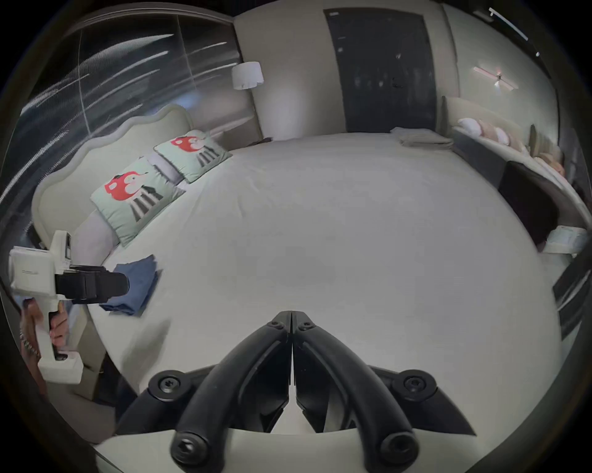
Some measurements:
Q1. What distance is the surface at (224, 161) from the camera at? In centimetres, please. Leave out the unit.
A1. 108.5

Q2. How far back from the lens is the surface at (445, 182)? In centimetres, please. Leave out the unit.
A2. 42.3

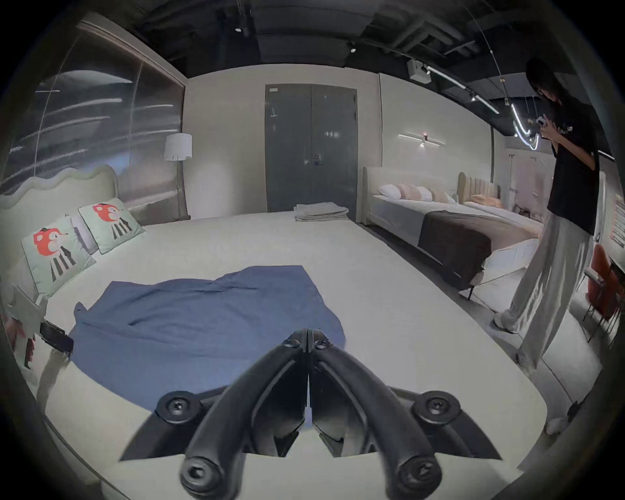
Q3. What distance is the surface at (362, 128) from the camera at? In centimetres, please. Leave out the unit.
A3. 249.2

Q4. How far back from the lens is the surface at (425, 384)? In centimetres, please. Leave out the unit.
A4. 17.8

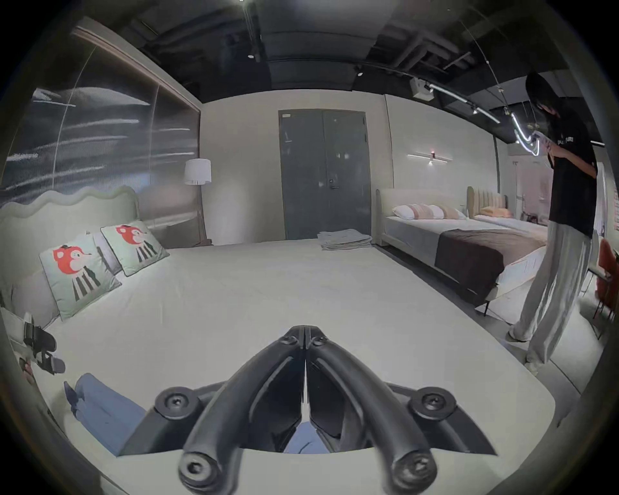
Q5. What distance is the surface at (373, 337) from the camera at? In centimetres, please. Leave out the unit.
A5. 36.3

Q6. How far back from the lens is the surface at (239, 233)? In centimetres, please. Leave out the unit.
A6. 285.3

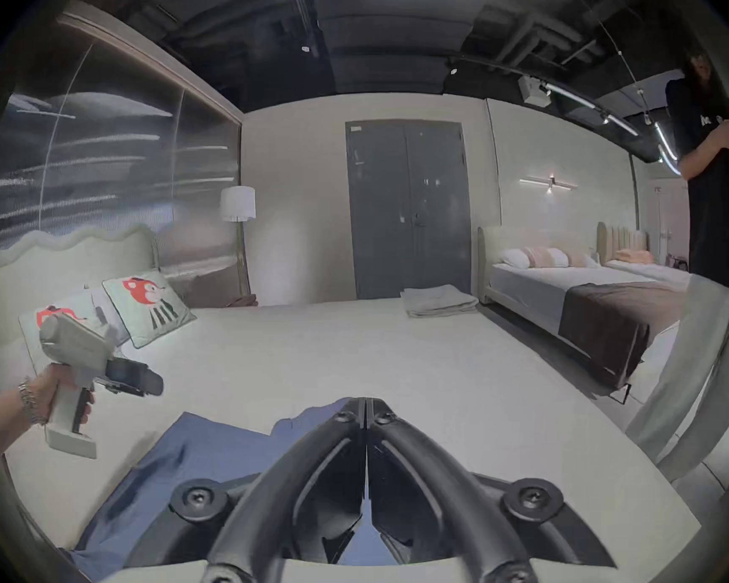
Q7. What distance is the surface at (480, 222) from the camera at? In centimetres, please. Leave out the unit.
A7. 267.0

Q8. How far back from the lens is the surface at (472, 118)? In centimetres, please. Leave out the unit.
A8. 237.4

